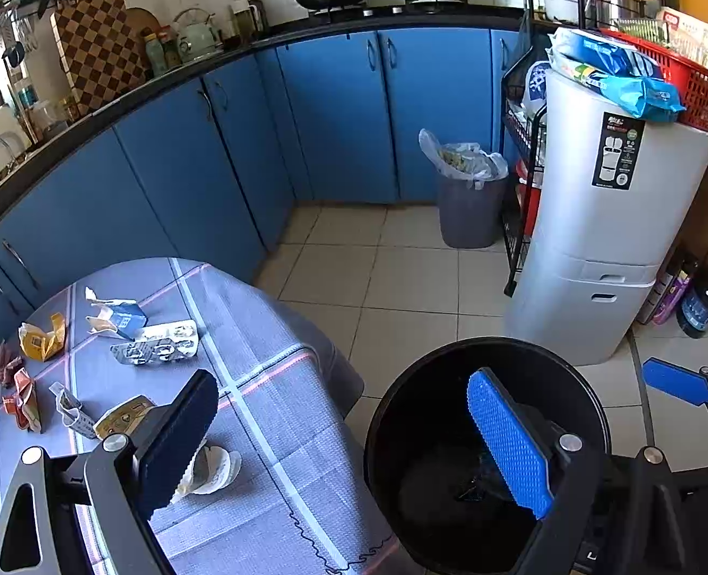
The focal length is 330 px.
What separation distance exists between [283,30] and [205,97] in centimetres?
87.7

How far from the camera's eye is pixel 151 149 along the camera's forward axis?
2.116 ft

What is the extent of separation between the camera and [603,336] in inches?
27.08

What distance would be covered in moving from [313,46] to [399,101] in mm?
364

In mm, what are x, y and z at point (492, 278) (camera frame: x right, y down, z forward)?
(466, -29, 1061)

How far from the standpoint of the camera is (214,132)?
0.864m

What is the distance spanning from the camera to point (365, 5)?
1.017 m

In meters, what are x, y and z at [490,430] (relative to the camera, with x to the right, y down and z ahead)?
(0.042, 0.044, 0.090)

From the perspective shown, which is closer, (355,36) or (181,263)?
(181,263)

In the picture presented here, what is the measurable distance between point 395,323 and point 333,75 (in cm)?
87.7

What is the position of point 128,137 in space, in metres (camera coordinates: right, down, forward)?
(-0.500, -0.336, 0.568)

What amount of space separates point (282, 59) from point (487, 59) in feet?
2.359

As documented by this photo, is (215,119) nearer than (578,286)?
No

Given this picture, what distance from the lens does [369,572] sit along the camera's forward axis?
0.133 metres

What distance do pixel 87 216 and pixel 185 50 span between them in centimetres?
99.2

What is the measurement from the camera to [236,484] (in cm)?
17.5

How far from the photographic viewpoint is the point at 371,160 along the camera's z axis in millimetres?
1247

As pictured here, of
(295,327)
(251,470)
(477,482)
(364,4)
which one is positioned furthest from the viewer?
(364,4)

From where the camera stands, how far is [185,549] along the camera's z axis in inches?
5.60

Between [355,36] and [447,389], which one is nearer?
[447,389]

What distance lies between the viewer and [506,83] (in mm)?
836

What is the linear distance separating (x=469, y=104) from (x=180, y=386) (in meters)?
1.182

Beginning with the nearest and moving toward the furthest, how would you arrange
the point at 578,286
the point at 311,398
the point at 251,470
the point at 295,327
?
1. the point at 251,470
2. the point at 311,398
3. the point at 295,327
4. the point at 578,286
